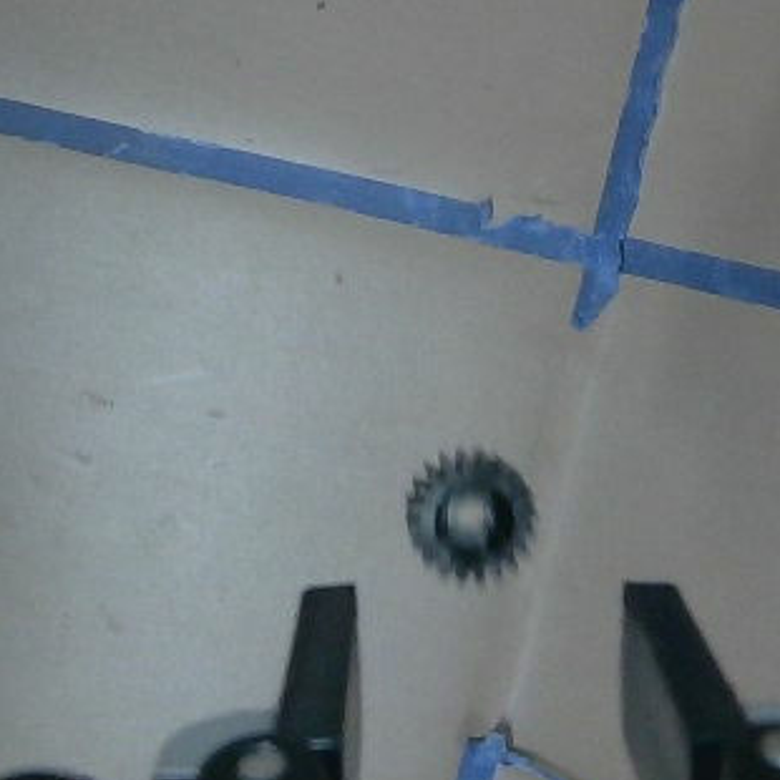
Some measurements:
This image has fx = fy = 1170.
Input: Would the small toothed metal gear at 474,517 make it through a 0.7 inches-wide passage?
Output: No.
